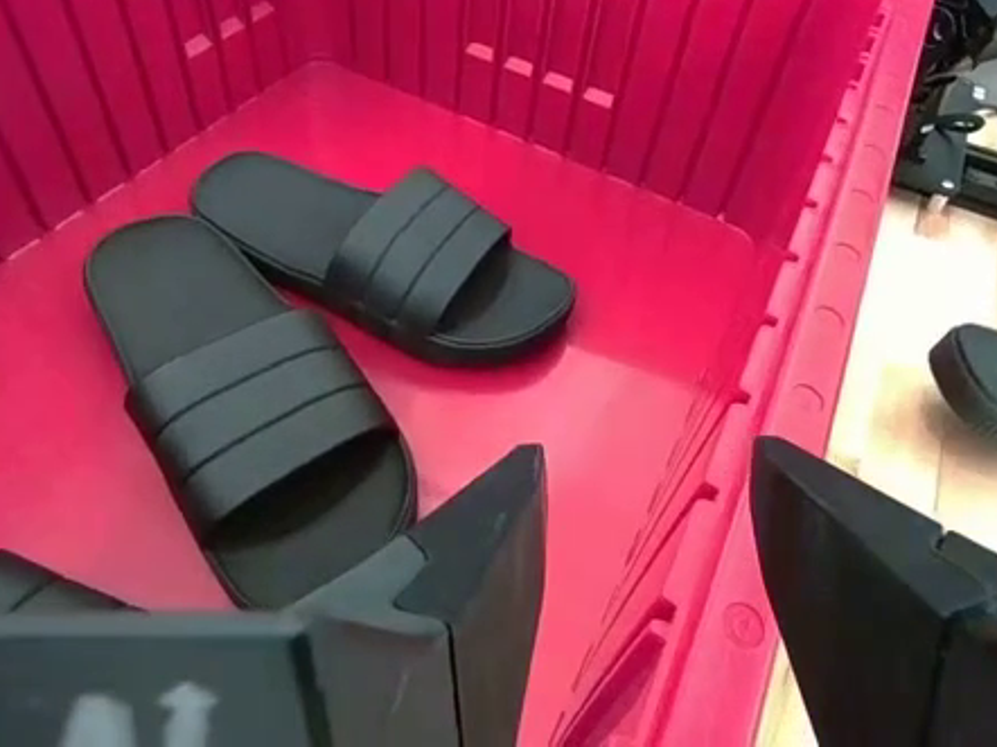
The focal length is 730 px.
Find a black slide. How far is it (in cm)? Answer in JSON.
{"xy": [400, 253], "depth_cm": 39.8}
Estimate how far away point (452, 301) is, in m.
0.402
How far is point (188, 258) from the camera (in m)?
0.398
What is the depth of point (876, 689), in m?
0.070
